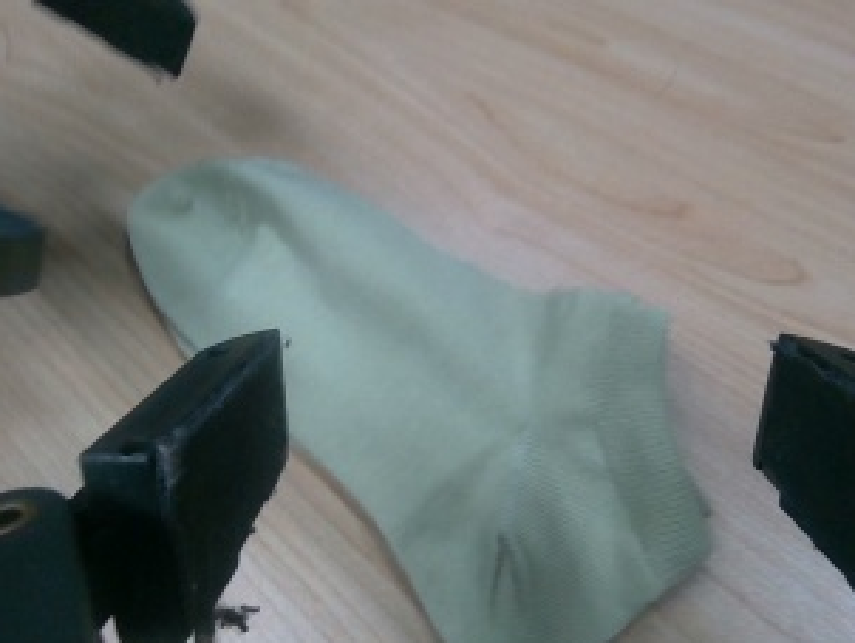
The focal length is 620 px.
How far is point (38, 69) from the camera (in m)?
0.277
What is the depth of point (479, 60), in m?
0.257
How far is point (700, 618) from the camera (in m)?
0.145
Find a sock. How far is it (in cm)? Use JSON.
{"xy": [477, 389], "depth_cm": 16.5}
